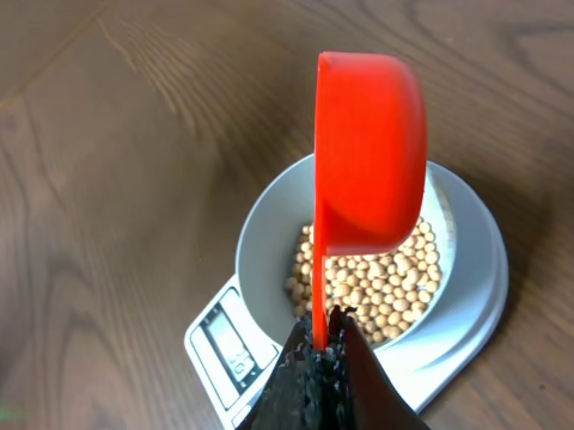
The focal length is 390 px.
Measured from the camera, the spot at pixel <304, 131> is 368 millimetres away.
Seen from the camera, the spot at pixel <195, 405> lies at a depth of 293 millimetres.
Between the spot at pixel <189, 244> and the spot at pixel <220, 81>, the more distant from the lens is the spot at pixel <220, 81>.
Along the camera's viewing axis, the spot at pixel <417, 34> is 354 millimetres out.
distance from the spot at pixel <248, 148> to the spot at pixel <220, 81> is roughly 128 millimetres
